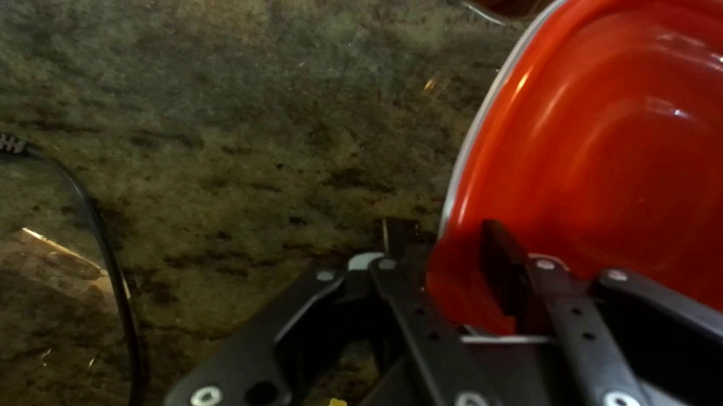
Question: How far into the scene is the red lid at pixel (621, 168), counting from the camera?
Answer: Maybe 0.173 m.

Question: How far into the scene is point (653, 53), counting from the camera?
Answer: Maybe 0.159 m.

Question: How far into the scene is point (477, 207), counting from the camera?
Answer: Maybe 0.154 m.

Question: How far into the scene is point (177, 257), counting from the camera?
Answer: Maybe 0.238 m.

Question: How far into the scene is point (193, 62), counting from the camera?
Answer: Maybe 0.214 m.

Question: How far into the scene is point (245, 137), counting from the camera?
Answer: Maybe 0.227 m.

